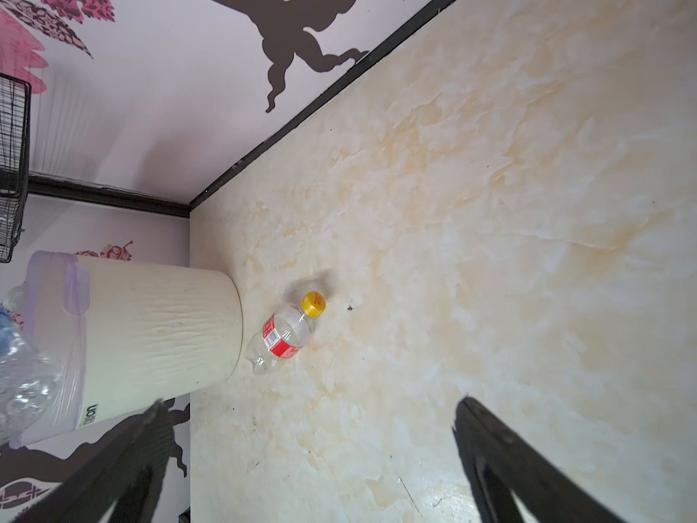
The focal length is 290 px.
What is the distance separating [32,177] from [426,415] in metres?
0.849

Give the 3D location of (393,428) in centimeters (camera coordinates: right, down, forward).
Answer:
(4.7, 17.5, 34.6)

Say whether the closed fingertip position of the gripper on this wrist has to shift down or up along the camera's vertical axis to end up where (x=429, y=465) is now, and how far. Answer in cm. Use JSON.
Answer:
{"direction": "down", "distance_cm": 14.6}

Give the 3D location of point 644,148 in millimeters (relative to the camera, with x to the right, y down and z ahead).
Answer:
(207, -76, 233)

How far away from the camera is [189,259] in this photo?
808mm

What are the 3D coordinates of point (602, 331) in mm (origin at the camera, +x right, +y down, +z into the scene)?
(184, 47, 243)

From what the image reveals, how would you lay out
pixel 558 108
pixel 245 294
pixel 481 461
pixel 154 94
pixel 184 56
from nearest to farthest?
pixel 481 461, pixel 558 108, pixel 184 56, pixel 154 94, pixel 245 294

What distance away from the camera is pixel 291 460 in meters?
0.448

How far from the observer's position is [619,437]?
0.776 ft

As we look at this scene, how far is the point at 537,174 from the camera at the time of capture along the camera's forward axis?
27.1cm

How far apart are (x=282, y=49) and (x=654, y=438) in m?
0.523

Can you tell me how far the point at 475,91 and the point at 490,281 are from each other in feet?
0.580

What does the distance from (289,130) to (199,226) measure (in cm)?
36.5

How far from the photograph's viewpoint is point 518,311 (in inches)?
10.87

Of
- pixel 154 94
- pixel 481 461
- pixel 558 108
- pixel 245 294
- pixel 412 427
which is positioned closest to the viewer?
pixel 481 461

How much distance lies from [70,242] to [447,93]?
2.656ft

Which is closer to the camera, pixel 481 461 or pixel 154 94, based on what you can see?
pixel 481 461

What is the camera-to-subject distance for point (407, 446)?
334mm

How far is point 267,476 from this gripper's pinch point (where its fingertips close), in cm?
49.5

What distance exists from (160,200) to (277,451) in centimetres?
66.2

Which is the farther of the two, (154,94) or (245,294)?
(245,294)

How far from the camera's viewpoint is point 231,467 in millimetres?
557

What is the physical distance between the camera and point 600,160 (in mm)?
247

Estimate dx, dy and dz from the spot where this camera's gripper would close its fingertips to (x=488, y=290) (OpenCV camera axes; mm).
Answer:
(140, -23, 195)

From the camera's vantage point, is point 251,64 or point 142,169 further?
point 142,169

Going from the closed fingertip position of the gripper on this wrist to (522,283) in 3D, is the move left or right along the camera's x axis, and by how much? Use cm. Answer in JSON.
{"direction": "right", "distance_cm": 16.1}

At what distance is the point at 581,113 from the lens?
25.5 centimetres
